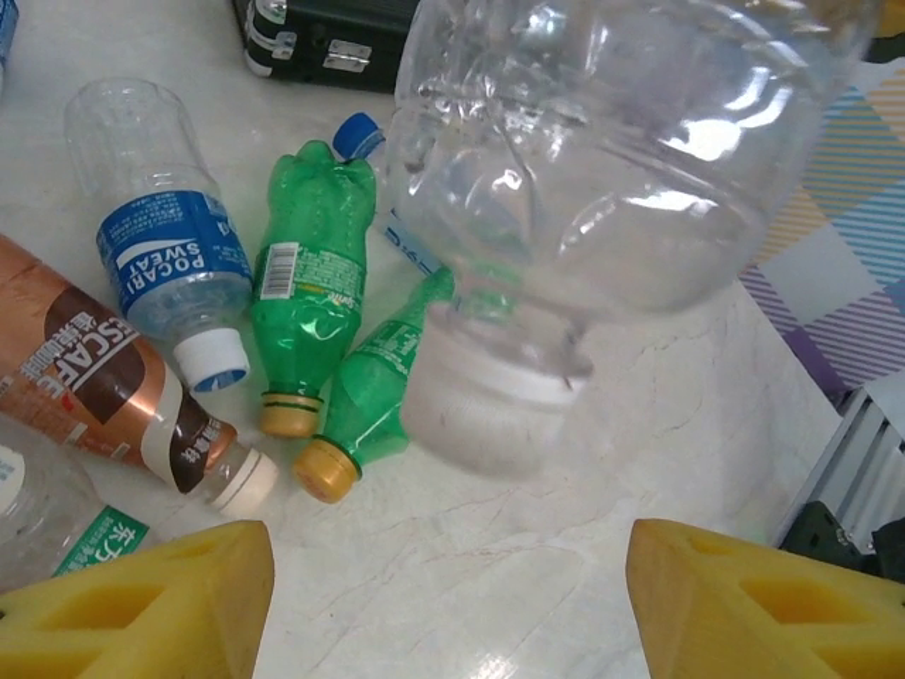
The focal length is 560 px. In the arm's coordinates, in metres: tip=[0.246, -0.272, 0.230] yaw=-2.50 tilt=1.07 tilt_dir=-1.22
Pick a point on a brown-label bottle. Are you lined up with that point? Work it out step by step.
Brown-label bottle: at (101, 374)
Spot straight below the gripper: (232, 630)
Offset right in the image ~ -0.077 m
Offset up in the image ~ 0.086 m
Image right, in the arm's axes = (cos(yaw), sin(yaw)) = (cos(-2.50), sin(-2.50)) = (-0.801, -0.598)
Image up, in the arm's axes = (-sin(yaw), cos(yaw)) = (0.598, -0.801)
Move = offset right * image right + offset up * image up = -0.077 * (-0.801, -0.598) + 0.086 * (0.598, -0.801) = (0.113, -0.023) m
New position = tip + move = (0.246, -0.272) + (0.113, -0.023) = (0.359, -0.295) m
Distance to move = sqrt(0.113**2 + (-0.023)**2) = 0.115 m
Lined up (within 0.02 m)? 0.115 >= 0.02, so no
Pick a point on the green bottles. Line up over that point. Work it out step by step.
Green bottles: at (310, 297)
Spot straight below the gripper: (232, 630)
Offset right in the image ~ 0.000 m
Offset up in the image ~ 0.146 m
Image right, in the arm's axes = (cos(yaw), sin(yaw)) = (cos(-2.50), sin(-2.50)) = (-0.801, -0.598)
Image up, in the arm's axes = (-sin(yaw), cos(yaw)) = (0.598, -0.801)
Move = offset right * image right + offset up * image up = 0.000 * (-0.801, -0.598) + 0.146 * (0.598, -0.801) = (0.087, -0.117) m
New position = tip + move = (0.246, -0.272) + (0.087, -0.117) = (0.333, -0.389) m
Distance to move = sqrt(0.087**2 + (-0.117)**2) = 0.146 m
Already lined up (within 0.02 m)? 0.146 >= 0.02, so no
